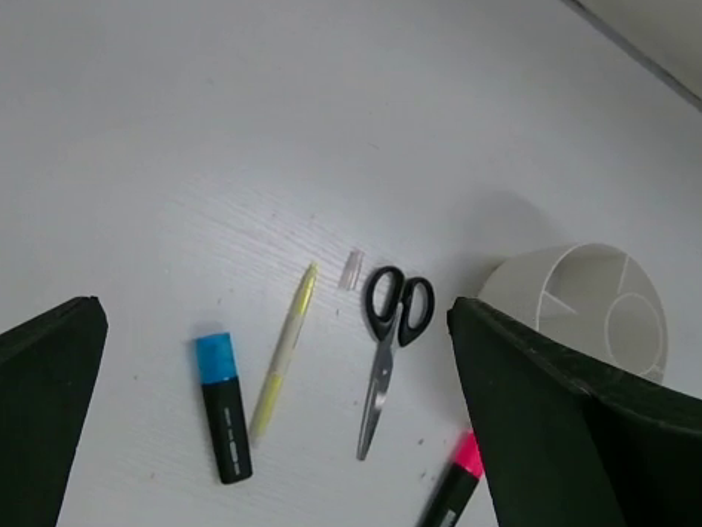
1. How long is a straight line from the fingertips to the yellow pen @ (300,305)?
Roughly 12 in.
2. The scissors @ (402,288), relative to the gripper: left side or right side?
Right.
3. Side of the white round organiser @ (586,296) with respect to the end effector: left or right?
Right.
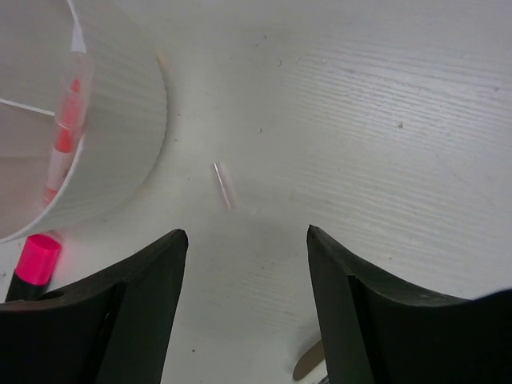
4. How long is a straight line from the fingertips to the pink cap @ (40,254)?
Roughly 7 in.
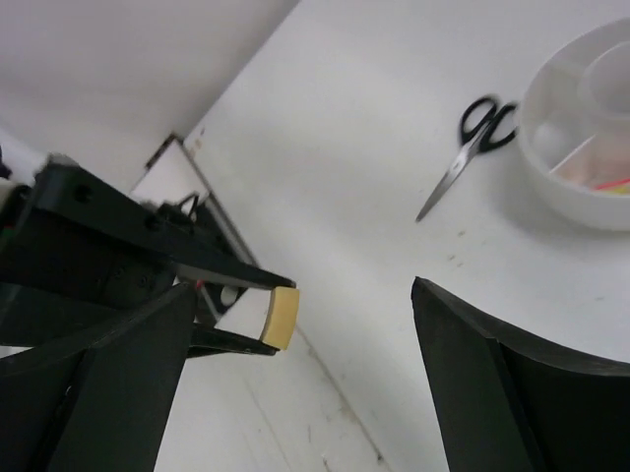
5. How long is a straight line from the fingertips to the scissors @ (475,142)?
Roughly 14 in.
